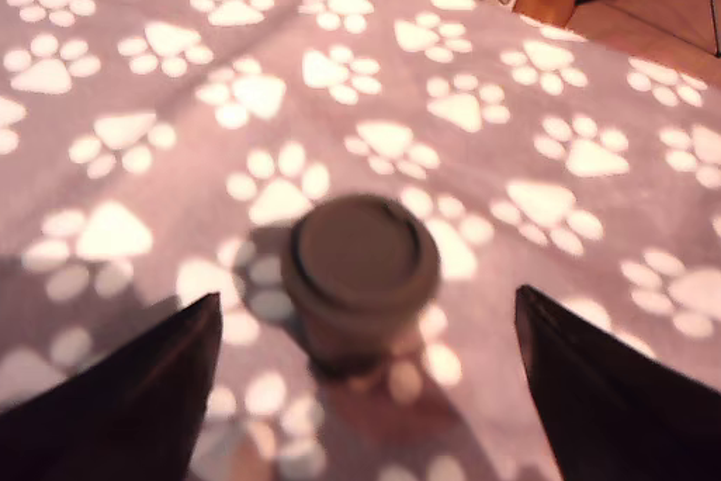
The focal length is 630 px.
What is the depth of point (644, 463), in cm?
8.0
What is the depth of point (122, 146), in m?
0.20
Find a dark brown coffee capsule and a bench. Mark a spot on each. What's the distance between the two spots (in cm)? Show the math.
Dark brown coffee capsule: pixel (360, 279), depth: about 13.2 cm
Bench: pixel (97, 80), depth: about 22.7 cm
Difference across the image: about 10.6 cm
Depth difference = 22.7 - 13.2 = 9.5 cm
Distance = sqrt(difference across the image^2 + depth difference^2) = sqrt(10.6^2 + 9.5^2) = 14.2 cm
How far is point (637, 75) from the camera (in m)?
0.26
